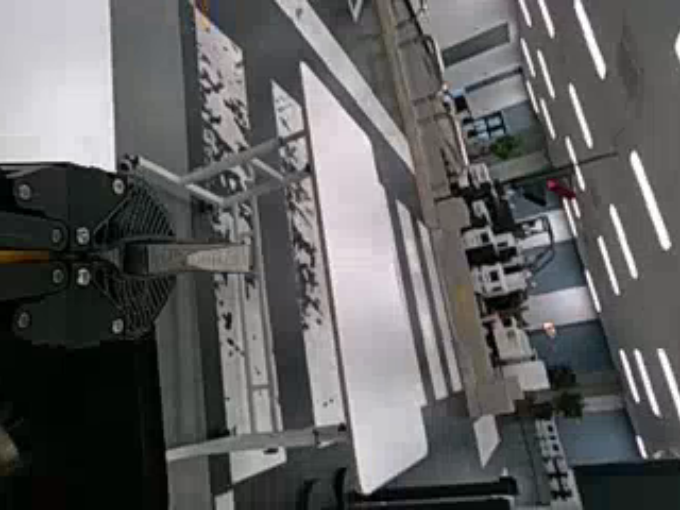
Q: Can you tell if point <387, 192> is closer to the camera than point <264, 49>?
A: Nope.
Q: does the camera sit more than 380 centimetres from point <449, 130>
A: Yep.
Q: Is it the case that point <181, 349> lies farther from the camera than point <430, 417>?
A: Nope.
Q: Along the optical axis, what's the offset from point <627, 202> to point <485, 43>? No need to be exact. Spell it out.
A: Three hundred fifty-two centimetres.
